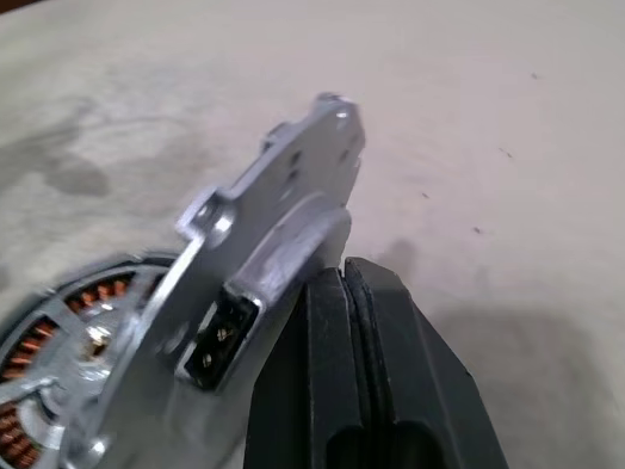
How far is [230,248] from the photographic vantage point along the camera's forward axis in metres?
0.08

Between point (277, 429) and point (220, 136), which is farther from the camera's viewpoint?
point (220, 136)

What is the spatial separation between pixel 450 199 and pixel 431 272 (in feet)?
0.15

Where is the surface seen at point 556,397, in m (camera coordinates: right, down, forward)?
(0.079, 0.053, 0.153)

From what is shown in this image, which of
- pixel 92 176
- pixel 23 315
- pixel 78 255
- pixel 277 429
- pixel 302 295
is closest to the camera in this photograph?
pixel 277 429

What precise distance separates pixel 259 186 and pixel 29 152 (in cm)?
31.2

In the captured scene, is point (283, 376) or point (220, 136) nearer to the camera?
point (283, 376)

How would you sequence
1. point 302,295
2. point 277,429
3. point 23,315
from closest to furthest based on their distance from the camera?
point 277,429 → point 302,295 → point 23,315

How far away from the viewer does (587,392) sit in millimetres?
153

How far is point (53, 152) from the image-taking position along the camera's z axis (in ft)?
1.04

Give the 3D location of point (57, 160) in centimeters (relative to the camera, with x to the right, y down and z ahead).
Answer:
(-17.0, -4.9, 31.0)

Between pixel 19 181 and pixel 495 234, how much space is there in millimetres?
285

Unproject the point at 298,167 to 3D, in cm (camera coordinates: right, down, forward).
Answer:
(-0.3, -1.3, 9.1)

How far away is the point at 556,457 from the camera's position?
140 millimetres

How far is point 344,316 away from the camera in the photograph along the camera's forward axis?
0.245 feet

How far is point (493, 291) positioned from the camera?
187 mm

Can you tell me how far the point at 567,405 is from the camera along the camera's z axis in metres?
0.15

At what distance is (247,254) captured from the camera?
85 millimetres

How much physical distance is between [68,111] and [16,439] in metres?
0.29

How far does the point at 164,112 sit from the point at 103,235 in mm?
125

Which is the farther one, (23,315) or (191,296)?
(23,315)

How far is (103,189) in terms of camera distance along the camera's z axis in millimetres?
279

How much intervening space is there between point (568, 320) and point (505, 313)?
0.02 m
